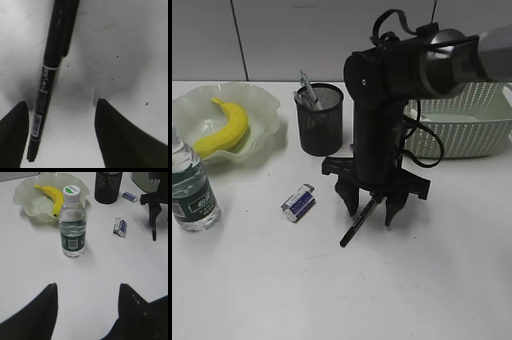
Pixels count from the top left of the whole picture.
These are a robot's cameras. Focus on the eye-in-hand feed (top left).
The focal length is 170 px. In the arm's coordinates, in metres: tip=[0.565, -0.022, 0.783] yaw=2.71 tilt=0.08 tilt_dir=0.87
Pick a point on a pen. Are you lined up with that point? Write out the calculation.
Pen: pixel (51, 80)
Spot straight below the gripper: (62, 104)
Error right in the image: about -0.007 m
Error up in the image: about 0.025 m
Image right, in the arm's axes = (cos(yaw), sin(yaw)) = (cos(2.71), sin(2.71)) = (-0.908, 0.418)
Image up, in the arm's axes = (-sin(yaw), cos(yaw)) = (-0.418, -0.908)
Move = error right * image right + error up * image up = -0.007 * (-0.908, 0.418) + 0.025 * (-0.418, -0.908) = (-0.004, -0.026) m
Target = tip + move = (0.565, -0.022) + (-0.004, -0.026) = (0.561, -0.048) m
Distance to move = sqrt((-0.004)^2 + (-0.026)^2) = 0.026 m
Lined up (within 0.02 m)? 0.026 >= 0.02, so no
